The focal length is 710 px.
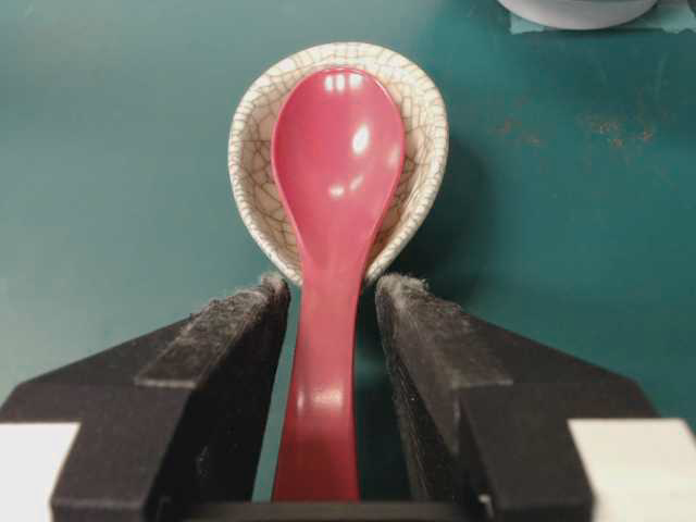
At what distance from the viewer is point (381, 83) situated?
0.214 metres

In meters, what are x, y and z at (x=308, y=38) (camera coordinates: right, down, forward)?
(-0.013, -0.089, 0.270)

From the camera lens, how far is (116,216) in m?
0.230

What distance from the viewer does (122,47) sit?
27.7 cm

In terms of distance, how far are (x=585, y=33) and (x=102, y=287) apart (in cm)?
19.2

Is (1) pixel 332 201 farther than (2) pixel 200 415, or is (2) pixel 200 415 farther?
(1) pixel 332 201

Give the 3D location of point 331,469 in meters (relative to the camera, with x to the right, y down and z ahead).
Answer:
(-0.002, 0.039, 0.138)

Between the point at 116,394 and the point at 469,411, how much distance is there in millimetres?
45

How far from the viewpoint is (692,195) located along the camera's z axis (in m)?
0.215

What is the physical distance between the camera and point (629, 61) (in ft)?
0.820

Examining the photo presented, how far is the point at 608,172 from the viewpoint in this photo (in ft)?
0.732

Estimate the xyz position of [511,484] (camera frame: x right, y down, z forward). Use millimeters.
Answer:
(19, 23, 78)

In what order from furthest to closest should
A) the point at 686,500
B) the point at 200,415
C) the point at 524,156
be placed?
the point at 524,156 → the point at 200,415 → the point at 686,500

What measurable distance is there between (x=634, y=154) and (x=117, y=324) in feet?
0.554

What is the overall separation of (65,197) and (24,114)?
0.048m

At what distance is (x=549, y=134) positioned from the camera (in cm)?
23.4

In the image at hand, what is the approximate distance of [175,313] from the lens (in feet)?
0.682

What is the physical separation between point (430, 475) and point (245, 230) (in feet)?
0.391

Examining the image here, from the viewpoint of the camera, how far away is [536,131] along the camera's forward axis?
235 millimetres

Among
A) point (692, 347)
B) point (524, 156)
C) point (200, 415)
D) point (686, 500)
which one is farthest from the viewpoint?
point (524, 156)

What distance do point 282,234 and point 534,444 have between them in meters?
0.132

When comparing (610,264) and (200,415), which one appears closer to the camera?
(200,415)

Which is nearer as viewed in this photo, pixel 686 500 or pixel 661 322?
pixel 686 500
